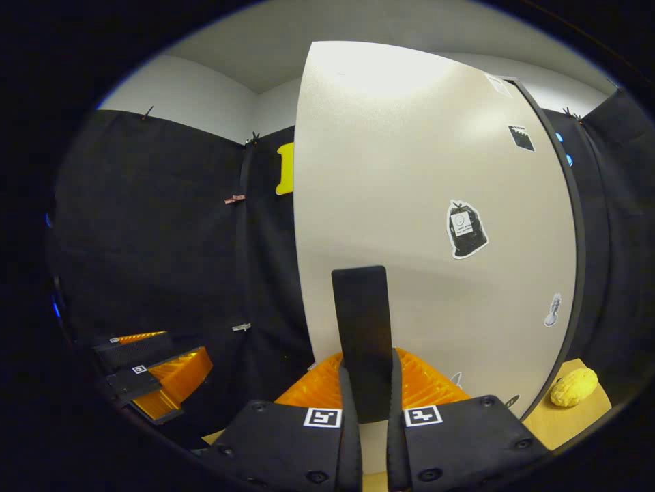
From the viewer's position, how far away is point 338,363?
0.11 m

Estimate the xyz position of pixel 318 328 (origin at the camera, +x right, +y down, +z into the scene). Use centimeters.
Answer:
(-0.7, 5.6, 12.3)

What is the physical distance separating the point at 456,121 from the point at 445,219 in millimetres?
82

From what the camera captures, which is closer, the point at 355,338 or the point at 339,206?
the point at 355,338

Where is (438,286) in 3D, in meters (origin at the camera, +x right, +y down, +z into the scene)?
(0.061, 0.026, 0.108)

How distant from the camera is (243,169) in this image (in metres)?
1.01

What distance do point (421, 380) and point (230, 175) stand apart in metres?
1.20

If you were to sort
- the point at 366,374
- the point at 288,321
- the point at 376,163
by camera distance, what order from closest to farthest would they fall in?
the point at 366,374 → the point at 376,163 → the point at 288,321

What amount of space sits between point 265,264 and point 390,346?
90.5 cm

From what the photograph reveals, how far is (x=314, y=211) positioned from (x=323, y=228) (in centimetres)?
1.3

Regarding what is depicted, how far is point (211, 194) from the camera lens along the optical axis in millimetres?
969

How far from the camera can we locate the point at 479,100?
3.88 inches

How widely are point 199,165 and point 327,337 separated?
1149 mm

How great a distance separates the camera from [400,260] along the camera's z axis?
114 millimetres

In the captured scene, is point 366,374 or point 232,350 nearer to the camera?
point 366,374

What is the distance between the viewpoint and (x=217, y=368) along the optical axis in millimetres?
919

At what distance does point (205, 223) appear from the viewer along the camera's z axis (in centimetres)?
95.4

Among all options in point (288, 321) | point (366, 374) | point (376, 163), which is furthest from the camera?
point (288, 321)

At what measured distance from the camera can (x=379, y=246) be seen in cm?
11.7

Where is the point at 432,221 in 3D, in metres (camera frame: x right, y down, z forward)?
(0.057, -0.016, 0.110)

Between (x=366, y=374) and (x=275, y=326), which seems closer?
(x=366, y=374)

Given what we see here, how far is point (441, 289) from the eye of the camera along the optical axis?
10.7 centimetres

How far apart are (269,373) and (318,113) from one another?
122.2 cm
